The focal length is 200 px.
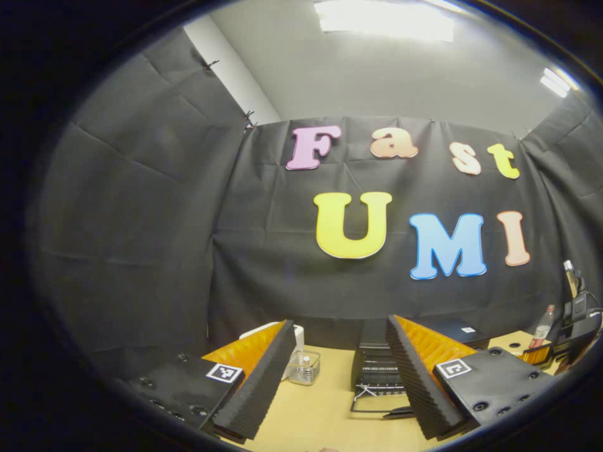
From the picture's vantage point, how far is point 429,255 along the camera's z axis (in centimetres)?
71.2

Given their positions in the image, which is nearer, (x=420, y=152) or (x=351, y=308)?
(x=351, y=308)

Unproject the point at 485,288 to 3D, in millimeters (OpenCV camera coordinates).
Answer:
(791, 317, 557)

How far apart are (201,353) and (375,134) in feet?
5.336

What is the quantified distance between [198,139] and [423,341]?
119.4cm

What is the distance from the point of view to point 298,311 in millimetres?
804

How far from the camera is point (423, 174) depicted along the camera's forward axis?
2.773 ft

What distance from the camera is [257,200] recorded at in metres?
1.017

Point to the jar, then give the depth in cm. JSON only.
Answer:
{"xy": [304, 366], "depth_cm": 42.8}

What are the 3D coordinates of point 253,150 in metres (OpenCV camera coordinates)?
(-0.327, -0.551, 1.195)

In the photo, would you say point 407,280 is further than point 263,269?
No

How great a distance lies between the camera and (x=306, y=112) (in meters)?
2.405

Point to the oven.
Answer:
[375,366]

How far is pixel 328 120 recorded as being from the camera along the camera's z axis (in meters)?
1.176

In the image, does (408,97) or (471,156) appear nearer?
(471,156)

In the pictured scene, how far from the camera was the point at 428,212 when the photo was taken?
0.777 meters

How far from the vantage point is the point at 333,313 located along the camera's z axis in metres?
0.763

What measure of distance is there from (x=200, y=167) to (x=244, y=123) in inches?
26.97

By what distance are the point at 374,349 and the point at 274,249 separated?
644 millimetres
